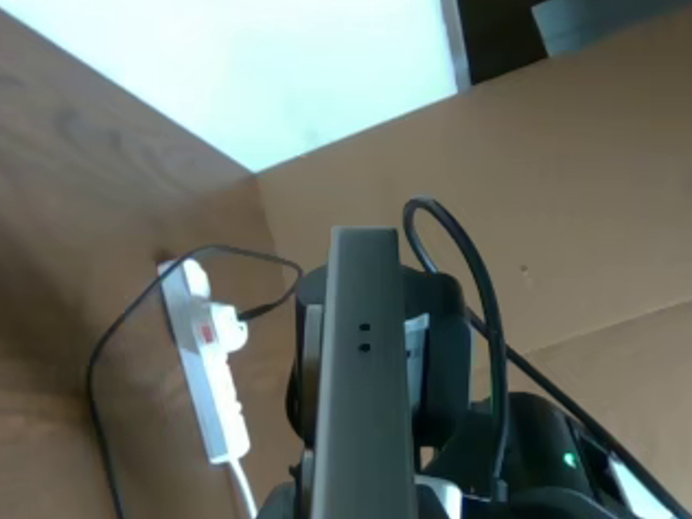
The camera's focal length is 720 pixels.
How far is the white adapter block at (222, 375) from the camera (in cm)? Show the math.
Real size ≈ 20.0 cm
Endpoints: (190, 262), (244, 451)
Size in the image = √((244 - 190)² + (451 - 262)²) = 197 px
Depth = focal length · real size / size in the image = 720 · 20.0 / 197 = 73.1 cm
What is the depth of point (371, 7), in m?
0.79
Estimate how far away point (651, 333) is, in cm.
98.3
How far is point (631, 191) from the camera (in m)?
1.00
